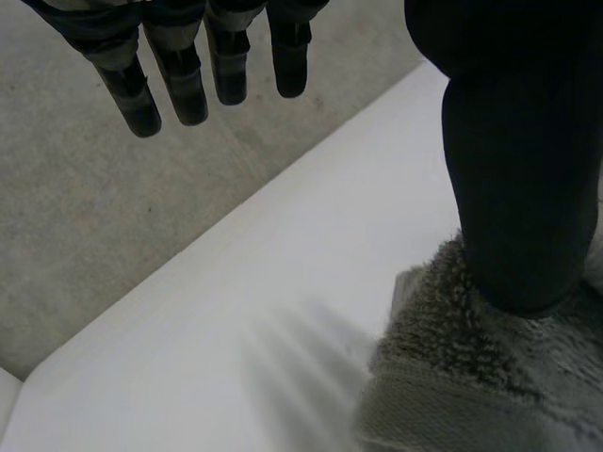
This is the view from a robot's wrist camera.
From the camera's viewpoint, the farther of the spot at pixel 301,204 and the spot at pixel 350,127 is the spot at pixel 350,127.
The spot at pixel 261,219 has a depth from the camera of 0.68 m.
The estimated depth of the spot at pixel 315,82 from the camera is 0.80 m.
The scene depth at the spot at pixel 159,266 is 0.72 m.
